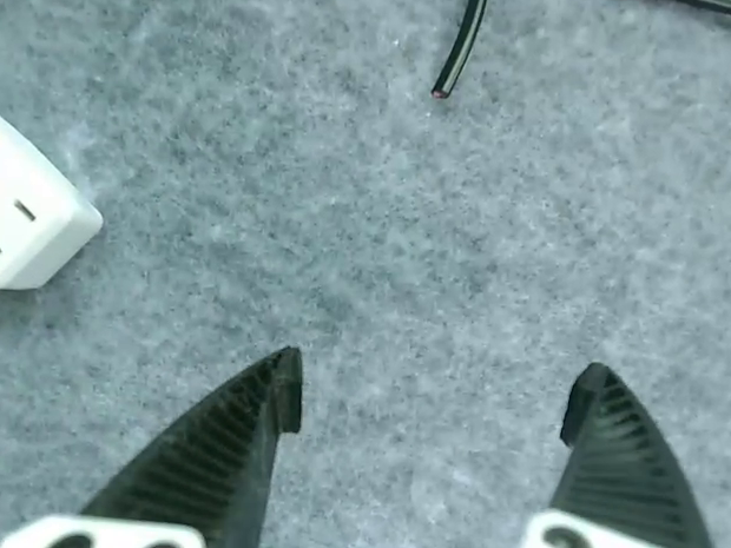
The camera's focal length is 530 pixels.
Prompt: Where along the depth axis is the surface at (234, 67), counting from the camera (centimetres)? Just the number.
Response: 16.4

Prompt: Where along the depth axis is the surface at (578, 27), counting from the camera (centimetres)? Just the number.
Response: 16.9

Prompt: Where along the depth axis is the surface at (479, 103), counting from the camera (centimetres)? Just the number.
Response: 16.7

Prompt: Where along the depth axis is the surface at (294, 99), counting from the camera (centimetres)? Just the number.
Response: 16.4

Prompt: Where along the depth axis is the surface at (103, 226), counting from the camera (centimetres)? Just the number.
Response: 16.2

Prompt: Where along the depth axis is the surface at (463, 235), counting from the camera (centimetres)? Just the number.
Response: 16.6

